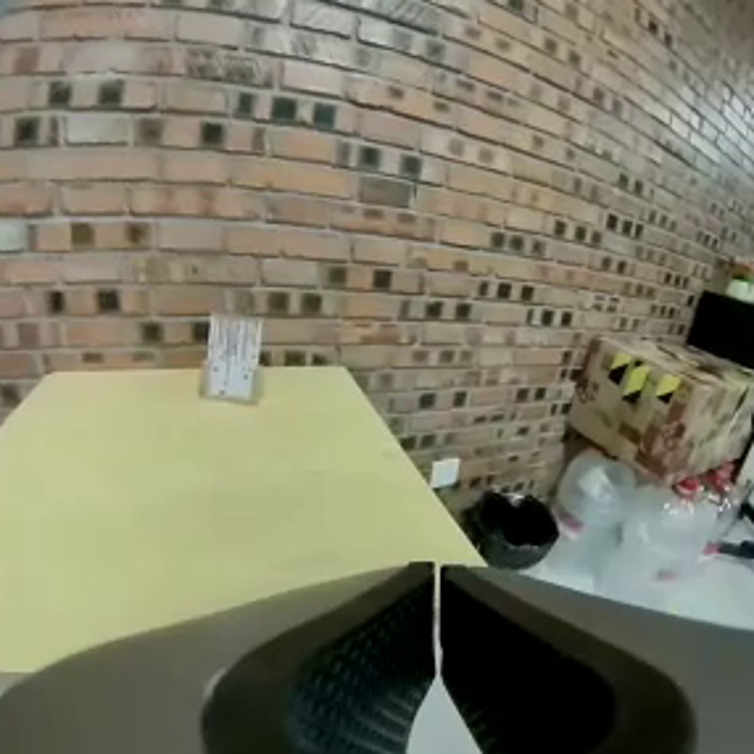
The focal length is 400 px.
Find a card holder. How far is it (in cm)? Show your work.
Position in the image: (233, 357)
Edge pixels: (228, 399), (236, 317)
Span in pixels = sqrt((236 - 228)^2 + (399 - 317)^2) = 82 px
True span ≈ 13.7 cm
Depth = focal length * true span / span in pixels = 400 * 13.7 / 82 = 66.8 cm
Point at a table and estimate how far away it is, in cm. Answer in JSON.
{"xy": [135, 507], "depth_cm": 37.8}
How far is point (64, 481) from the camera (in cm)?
37.8
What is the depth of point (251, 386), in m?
0.634
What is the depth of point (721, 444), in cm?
109.5
